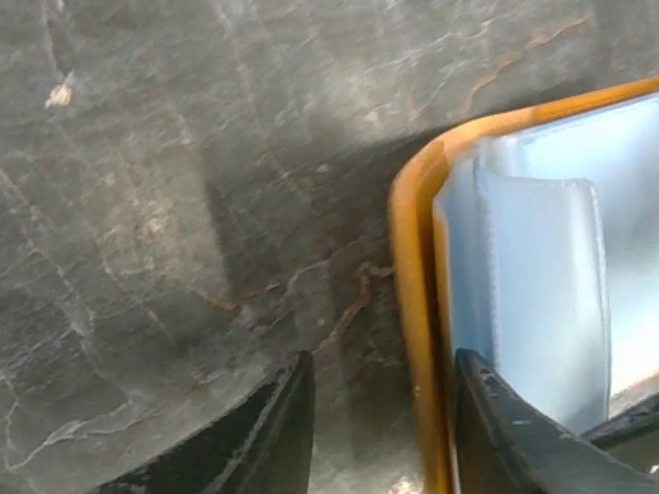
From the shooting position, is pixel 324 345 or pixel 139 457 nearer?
pixel 139 457

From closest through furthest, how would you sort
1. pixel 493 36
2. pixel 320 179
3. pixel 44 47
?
pixel 44 47 < pixel 320 179 < pixel 493 36

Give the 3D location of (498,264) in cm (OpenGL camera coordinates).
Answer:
(4.2, -0.4, -15.8)

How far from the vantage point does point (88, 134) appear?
12.9 cm

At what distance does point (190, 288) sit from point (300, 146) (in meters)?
0.041

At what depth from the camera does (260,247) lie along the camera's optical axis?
0.495 ft

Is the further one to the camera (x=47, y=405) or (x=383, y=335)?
(x=383, y=335)

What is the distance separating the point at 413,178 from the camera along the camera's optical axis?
16.9cm

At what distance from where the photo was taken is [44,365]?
12.9cm

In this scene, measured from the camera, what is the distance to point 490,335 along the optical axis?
159mm

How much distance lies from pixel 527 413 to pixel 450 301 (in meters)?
0.065

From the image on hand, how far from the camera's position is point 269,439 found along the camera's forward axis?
93 millimetres

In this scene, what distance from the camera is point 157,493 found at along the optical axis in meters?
0.073

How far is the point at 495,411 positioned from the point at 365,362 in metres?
0.073

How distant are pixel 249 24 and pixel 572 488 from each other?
114mm

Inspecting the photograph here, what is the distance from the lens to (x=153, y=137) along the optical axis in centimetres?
13.5

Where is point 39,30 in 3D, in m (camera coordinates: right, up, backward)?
(-0.051, 0.038, -0.123)

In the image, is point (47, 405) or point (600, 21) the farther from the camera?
point (600, 21)

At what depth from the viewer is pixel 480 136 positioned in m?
0.176

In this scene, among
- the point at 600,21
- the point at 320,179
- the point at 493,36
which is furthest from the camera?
the point at 600,21

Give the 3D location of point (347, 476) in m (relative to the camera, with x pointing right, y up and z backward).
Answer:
(0.005, -0.062, -0.172)

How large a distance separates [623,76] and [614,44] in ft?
0.039
